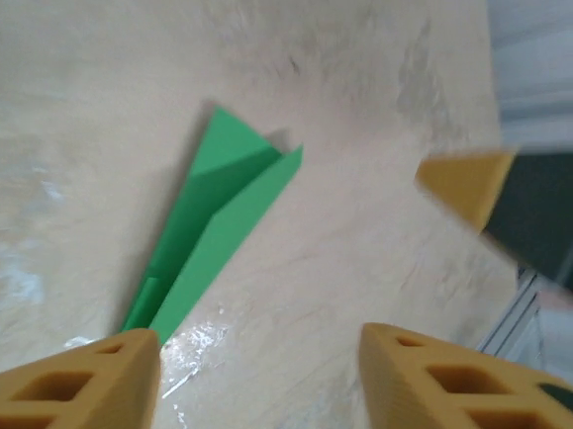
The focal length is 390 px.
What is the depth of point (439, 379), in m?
0.07
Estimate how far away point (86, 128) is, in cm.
19.1
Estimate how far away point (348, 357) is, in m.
0.32
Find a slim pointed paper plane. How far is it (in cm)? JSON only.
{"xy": [238, 174], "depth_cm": 24.3}
